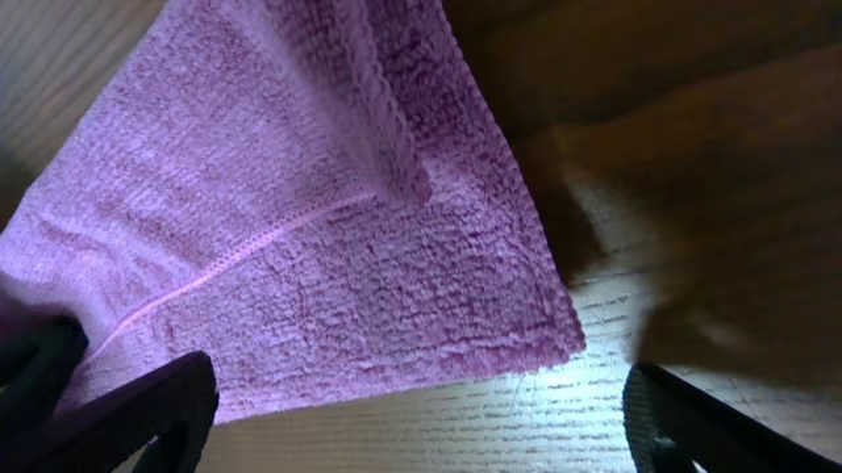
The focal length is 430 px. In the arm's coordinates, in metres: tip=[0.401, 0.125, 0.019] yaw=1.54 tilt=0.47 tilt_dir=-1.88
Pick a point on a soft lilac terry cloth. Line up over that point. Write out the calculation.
Soft lilac terry cloth: at (276, 218)
Where the gripper would land: (452, 344)
Offset right in the picture ≈ -0.061 m
Offset up in the picture ≈ 0.027 m
Picture right, in the arm's axes = (cos(yaw), sin(yaw)) = (cos(1.54), sin(1.54)) = (0.031, 1.000)
Picture up, in the arm's axes = (-sin(yaw), cos(yaw)) = (-1.000, 0.031)
Move = offset right × picture right + offset up × picture up = -0.061 × (0.031, 1.000) + 0.027 × (-1.000, 0.031) = (-0.029, -0.060) m
Target = tip + move = (0.401, 0.125) + (-0.029, -0.060) = (0.372, 0.065) m
Length of the move = √((-0.029)² + (-0.060)²) = 0.067 m
Lined up already (within 0.02 m)? 0.067 ≥ 0.02, so no
